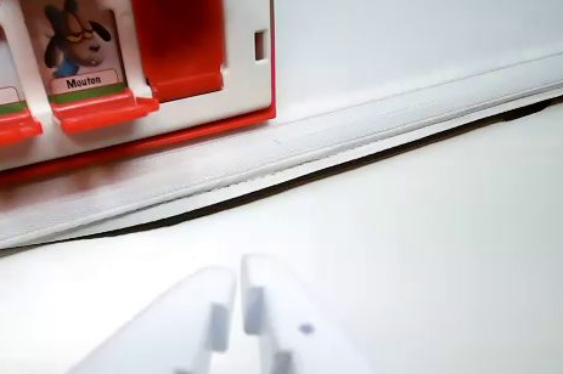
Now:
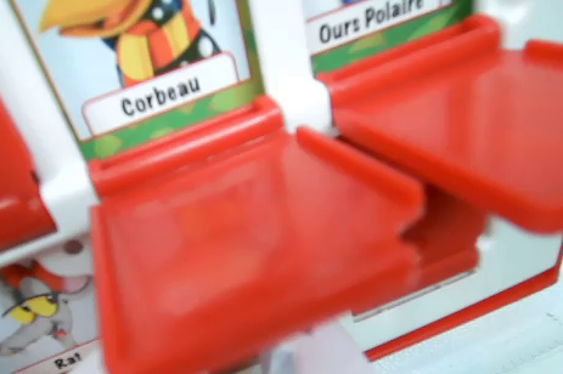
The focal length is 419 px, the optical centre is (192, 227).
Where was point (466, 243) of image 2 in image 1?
[214, 66]
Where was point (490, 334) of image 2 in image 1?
[240, 146]
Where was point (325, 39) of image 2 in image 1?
out of view
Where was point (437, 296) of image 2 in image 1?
[202, 102]
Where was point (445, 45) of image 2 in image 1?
out of view
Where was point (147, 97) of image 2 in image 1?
out of view
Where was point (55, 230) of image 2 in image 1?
out of view
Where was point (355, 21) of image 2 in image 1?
out of view
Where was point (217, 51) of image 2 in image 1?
out of view
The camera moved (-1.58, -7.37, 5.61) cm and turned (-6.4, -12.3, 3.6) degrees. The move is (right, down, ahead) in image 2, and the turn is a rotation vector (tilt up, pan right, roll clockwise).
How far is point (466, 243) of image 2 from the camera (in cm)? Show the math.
Match in image 1: (214, 66)
Lens distortion: small
Corrected for the turn = (214, 66) rotated by (6.4, 12.3, -3.6) degrees = (298, -1)
Parallax in y = -1 - 243 = -244 px
Pixels from centre = -1 - 227 = -228 px
Depth = (focal length * move down - pixels from centre * move ahead) / parallax = (419 * (-7.37) - (-228) * 5.61) / (-244) = (-3088.03 - (-1279.08)) / (-244) = -1808.95 / (-244) = 7.4 cm
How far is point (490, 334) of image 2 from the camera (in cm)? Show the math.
Match in image 1: (240, 146)
Lens distortion: small
Corrected for the turn = (240, 146) rotated by (6.4, 12.3, -3.6) degrees = (331, 85)
Parallax in y = 85 - 334 = -249 px
Pixels from centre = 85 - 227 = -142 px
Depth = (focal length * move down - pixels from centre * move ahead) / parallax = (419 * (-7.37) - (-142) * 5.61) / (-249) = (-3088.03 - (-796.62)) / (-249) = -2291.41 / (-249) = 9.2 cm
